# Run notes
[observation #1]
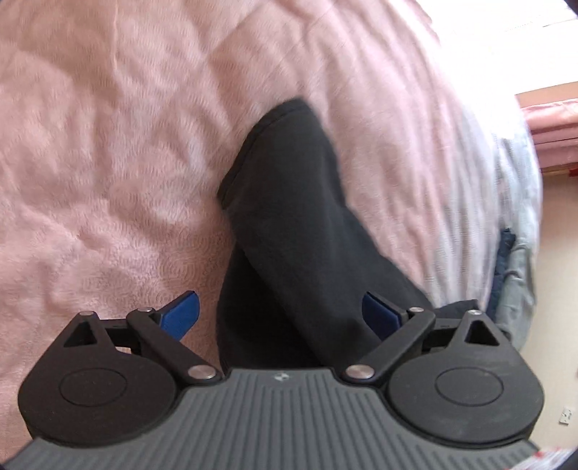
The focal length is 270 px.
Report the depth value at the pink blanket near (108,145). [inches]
5.9 inches.

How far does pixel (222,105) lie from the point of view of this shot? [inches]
7.5 inches.

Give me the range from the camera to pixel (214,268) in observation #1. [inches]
7.2 inches.

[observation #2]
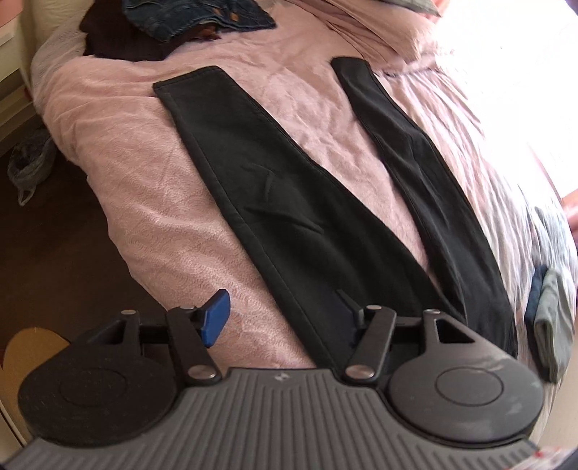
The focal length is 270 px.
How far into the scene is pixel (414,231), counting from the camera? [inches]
17.0 inches.

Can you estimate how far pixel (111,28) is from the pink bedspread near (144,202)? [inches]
17.7 inches.

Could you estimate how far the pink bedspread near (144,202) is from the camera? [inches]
11.8 inches.

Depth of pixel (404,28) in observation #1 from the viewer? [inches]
11.4 inches.

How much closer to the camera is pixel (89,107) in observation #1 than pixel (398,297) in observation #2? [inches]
7.7 inches.

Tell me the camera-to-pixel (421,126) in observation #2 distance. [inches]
22.8 inches.

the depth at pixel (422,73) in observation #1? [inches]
11.7 inches.

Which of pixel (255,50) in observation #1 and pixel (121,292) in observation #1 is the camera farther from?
Pixel (255,50) in observation #1.

